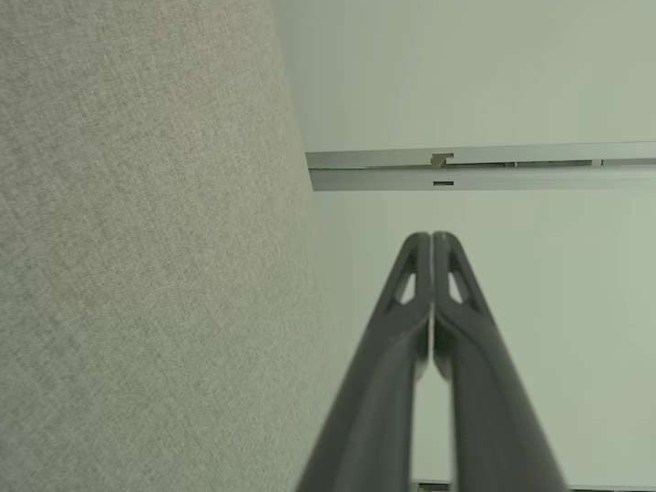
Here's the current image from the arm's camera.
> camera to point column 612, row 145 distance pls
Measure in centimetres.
60.6 centimetres, roughly.
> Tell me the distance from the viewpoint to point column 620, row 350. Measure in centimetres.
Close to 79.7 centimetres.
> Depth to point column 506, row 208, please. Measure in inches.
It's about 28.2 inches away.
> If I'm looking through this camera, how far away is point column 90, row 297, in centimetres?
The depth is 20.3 centimetres.
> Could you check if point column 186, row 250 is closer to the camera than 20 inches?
Yep.
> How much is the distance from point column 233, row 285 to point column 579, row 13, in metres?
Just about 0.559 metres.
